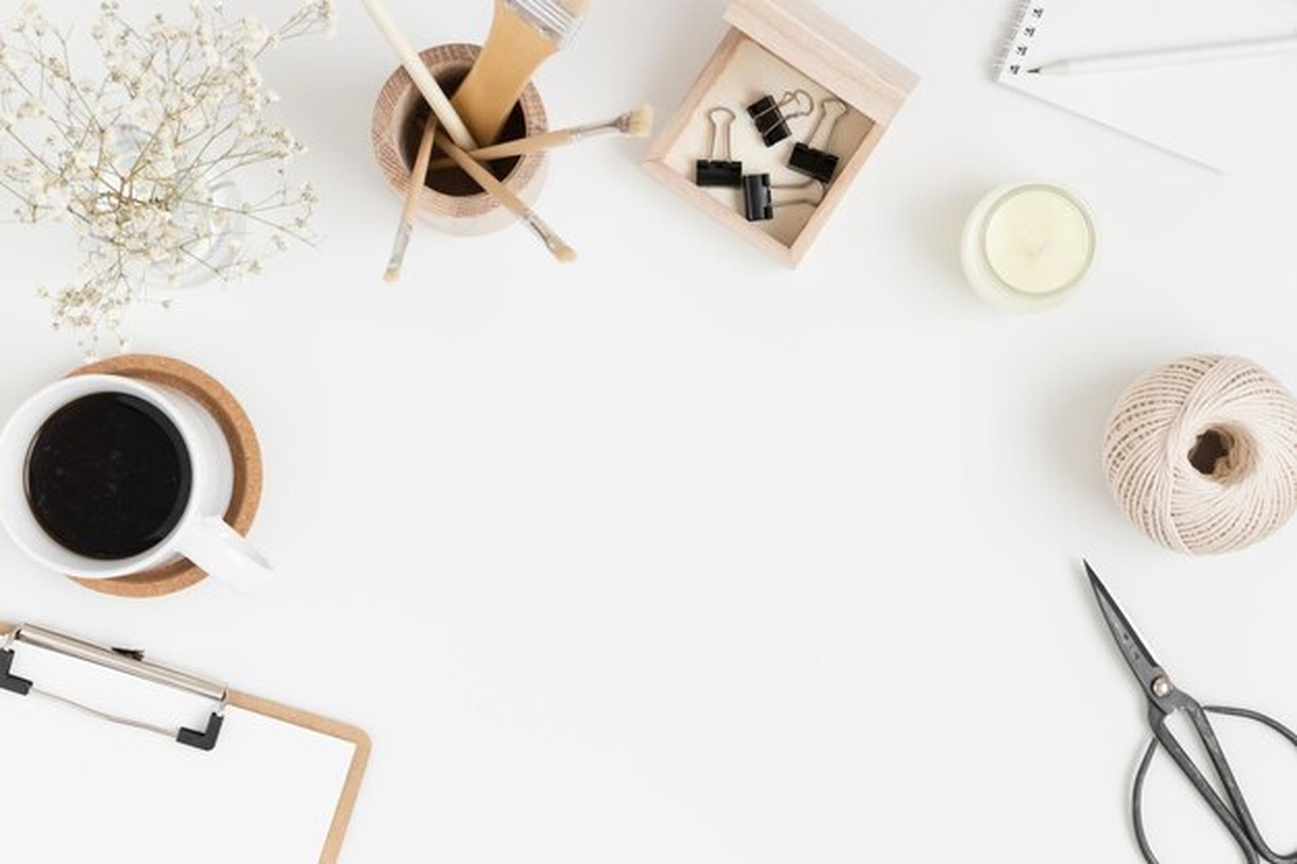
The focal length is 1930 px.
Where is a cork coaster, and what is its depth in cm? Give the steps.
Location: (237, 448)
Opposite edges: (181, 589), (195, 369)
Apparent span = sqrt((195 - 181)**2 + (589 - 369)**2) = 220 px
True span ~ 9.4 cm
Depth = focal length * true span / apparent span = 1930 * 9.4 / 220 = 82.5 cm
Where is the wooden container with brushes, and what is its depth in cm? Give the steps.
Location: (452, 183)
Opposite edges: (392, 75), (516, 220)
Apparent span = sqrt((516 - 392)**2 + (220 - 75)**2) = 191 px
True span ~ 7.6 cm
Depth = focal length * true span / apparent span = 1930 * 7.6 / 191 = 76.8 cm
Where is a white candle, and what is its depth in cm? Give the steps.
Location: (1028, 245)
Opposite edges: (968, 276), (1088, 214)
Apparent span = sqrt((1088 - 968)**2 + (276 - 214)**2) = 135 px
True span ~ 5.9 cm
Depth = focal length * true span / apparent span = 1930 * 5.9 / 135 = 84.3 cm
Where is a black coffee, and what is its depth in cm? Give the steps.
Location: (108, 477)
Opposite edges: (77, 554), (139, 398)
Apparent span = sqrt((139 - 77)**2 + (554 - 398)**2) = 168 px
True span ~ 6.9 cm
Depth = focal length * true span / apparent span = 1930 * 6.9 / 168 = 79.3 cm
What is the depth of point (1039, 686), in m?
0.863
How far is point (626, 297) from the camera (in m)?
0.853
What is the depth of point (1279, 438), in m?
0.812
